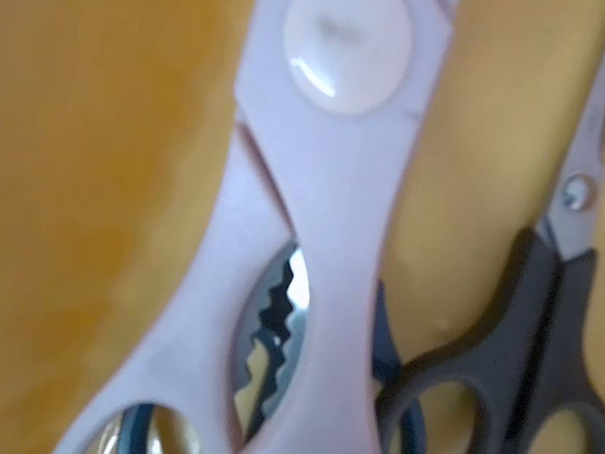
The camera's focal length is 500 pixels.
The camera depth at the spot at x=237, y=386 is 9 cm.
The spot at x=497, y=90 lies at a distance from the spot at x=343, y=354 of about 7 cm.
Going straight from the spot at x=518, y=154 to the spot at x=589, y=21 covers 3 cm.
Between the spot at x=343, y=354 and the spot at x=497, y=90, the one closer to the camera is the spot at x=343, y=354.
The camera is separated from the spot at x=589, y=21 by 11 cm.
From the viewpoint of this photo, the spot at x=498, y=373 is 10 cm away.
The distance from the camera to the spot at x=501, y=156 is 11 cm.
Measured from the camera, the spot at x=518, y=154 is 11 cm away.
